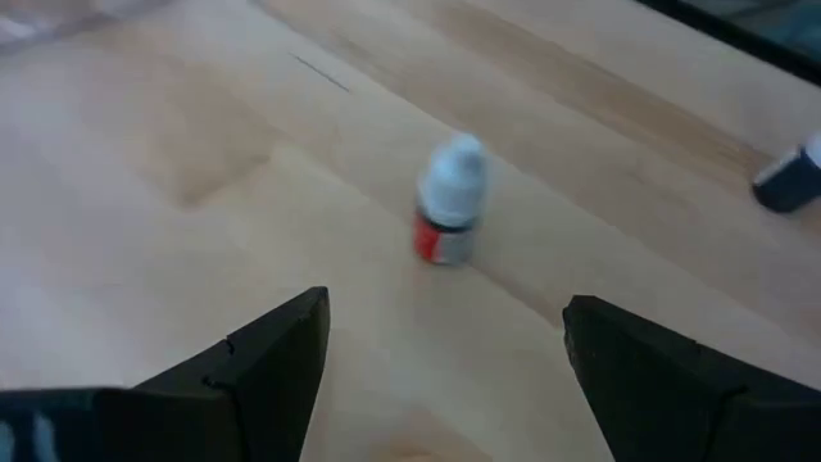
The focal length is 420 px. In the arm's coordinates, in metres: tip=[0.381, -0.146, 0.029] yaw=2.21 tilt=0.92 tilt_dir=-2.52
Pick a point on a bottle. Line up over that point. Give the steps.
Bottle: pixel (449, 202)
Going straight down, the gripper lands at: (447, 330)
Gap right in the picture ~ -0.001 m
Gap up in the picture ~ 0.020 m
Picture right, in the arm's axes = (cos(yaw), sin(yaw)) = (cos(2.21), sin(2.21)) = (-0.597, 0.803)
Picture up, in the arm's axes = (-sin(yaw), cos(yaw)) = (-0.803, -0.597)
Move = gap right * picture right + gap up * picture up = -0.001 * (-0.597, 0.803) + 0.020 * (-0.803, -0.597) = (-0.015, -0.013) m
Target = tip + move = (0.381, -0.146) + (-0.015, -0.013) = (0.366, -0.159) m
Distance to move = sqrt((-0.015)**2 + (-0.013)**2) = 0.01985 m
Lined up before moving (within 0.02 m)? 0.01985 < 0.02, so yes
